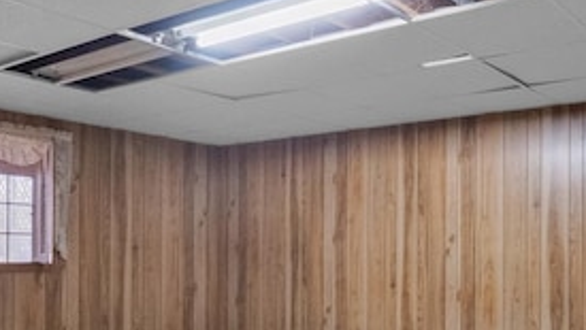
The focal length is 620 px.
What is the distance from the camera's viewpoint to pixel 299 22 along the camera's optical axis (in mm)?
2996

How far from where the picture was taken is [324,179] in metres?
5.51

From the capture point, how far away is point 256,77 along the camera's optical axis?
3.87 meters

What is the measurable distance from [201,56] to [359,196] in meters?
2.13

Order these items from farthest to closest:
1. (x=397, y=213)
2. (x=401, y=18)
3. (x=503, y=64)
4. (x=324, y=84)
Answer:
(x=397, y=213), (x=324, y=84), (x=503, y=64), (x=401, y=18)

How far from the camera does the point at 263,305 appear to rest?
5943 mm

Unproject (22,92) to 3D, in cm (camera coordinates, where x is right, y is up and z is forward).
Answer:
(-165, 43, 454)

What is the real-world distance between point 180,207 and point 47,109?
1540 millimetres

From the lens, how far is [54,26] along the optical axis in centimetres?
318

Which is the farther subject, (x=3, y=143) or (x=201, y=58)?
(x=3, y=143)

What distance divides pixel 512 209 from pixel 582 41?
1678 mm

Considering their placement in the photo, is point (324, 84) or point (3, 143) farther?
point (3, 143)

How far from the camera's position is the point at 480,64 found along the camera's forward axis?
10.9 ft

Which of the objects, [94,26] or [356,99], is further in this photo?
[356,99]

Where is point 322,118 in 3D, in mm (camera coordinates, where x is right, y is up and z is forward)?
(260, 350, 4899)

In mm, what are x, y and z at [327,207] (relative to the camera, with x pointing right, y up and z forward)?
(321, -377, 5471)

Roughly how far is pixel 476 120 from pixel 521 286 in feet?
4.20

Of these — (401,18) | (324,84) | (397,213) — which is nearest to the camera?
(401,18)

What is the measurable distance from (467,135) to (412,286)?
1261 mm

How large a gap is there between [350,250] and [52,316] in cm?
236

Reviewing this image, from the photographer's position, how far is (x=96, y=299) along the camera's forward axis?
5540 mm

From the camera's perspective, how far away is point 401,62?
339cm

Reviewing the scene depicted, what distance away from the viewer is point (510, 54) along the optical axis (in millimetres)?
3096
